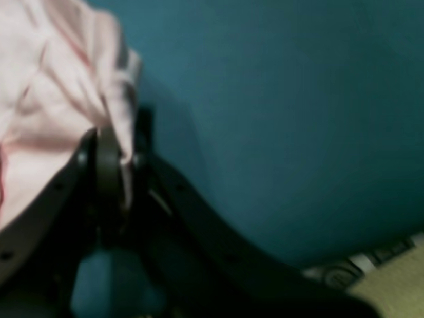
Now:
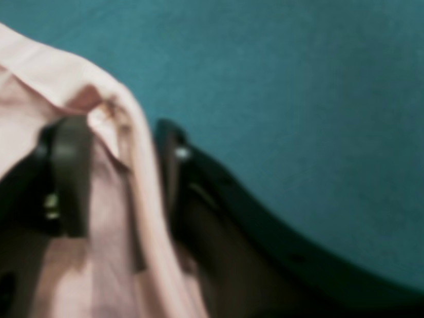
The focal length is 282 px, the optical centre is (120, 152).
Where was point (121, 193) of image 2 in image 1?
out of view
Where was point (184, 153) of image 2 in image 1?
on the gripper
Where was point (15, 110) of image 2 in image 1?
out of view
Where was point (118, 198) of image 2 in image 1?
out of view
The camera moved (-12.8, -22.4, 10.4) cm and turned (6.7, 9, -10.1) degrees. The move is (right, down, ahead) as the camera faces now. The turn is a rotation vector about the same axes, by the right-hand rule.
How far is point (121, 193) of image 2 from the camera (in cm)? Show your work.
Match in image 1: out of view, so can't triangulate
Depth ≈ 10.5 cm
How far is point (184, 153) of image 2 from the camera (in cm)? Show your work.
Match in image 1: it moves with the camera, so can't triangulate
Depth ≈ 8.8 cm
